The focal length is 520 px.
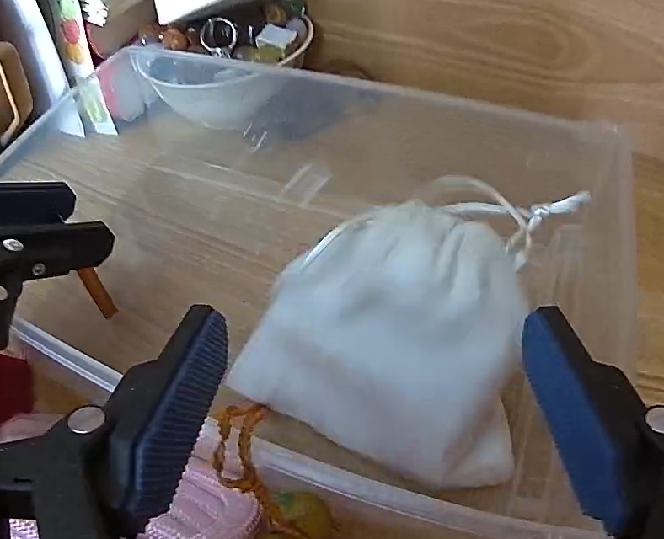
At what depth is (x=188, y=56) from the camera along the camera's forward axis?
0.24 meters

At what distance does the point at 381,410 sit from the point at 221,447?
0.200ft

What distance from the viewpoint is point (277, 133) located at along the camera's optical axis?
0.26 meters

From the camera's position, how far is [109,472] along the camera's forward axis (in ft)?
0.24

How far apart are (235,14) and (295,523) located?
0.26m

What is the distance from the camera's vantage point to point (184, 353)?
0.10 metres

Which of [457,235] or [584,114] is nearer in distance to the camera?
[457,235]

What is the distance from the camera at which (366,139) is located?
234 mm

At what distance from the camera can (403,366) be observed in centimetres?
16.9

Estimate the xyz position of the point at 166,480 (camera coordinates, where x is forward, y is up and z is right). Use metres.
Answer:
(0.081, -0.037, -0.028)

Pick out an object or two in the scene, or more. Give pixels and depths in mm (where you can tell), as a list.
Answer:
- white drawstring pouch (398, 326): 175 mm
- clear plastic bin (623, 216)

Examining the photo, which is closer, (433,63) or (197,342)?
(197,342)

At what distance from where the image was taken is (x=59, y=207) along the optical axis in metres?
0.20

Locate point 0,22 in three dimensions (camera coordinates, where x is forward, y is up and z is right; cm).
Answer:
(26.4, 15.1, -22.5)

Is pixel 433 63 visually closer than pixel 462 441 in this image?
No

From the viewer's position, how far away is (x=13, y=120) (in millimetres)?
274

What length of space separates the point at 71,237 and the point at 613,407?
176 mm

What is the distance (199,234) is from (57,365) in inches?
5.28
